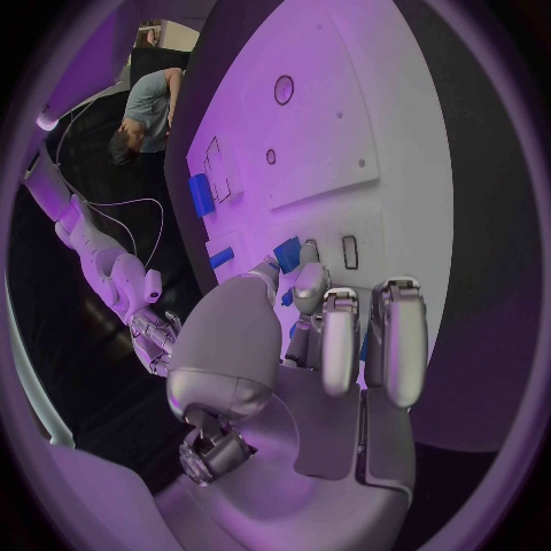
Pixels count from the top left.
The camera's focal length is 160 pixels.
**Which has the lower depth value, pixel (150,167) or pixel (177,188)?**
Pixel (177,188).

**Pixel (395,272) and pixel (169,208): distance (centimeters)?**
Around 98.9 centimetres.

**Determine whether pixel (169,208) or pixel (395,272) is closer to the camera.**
Pixel (395,272).

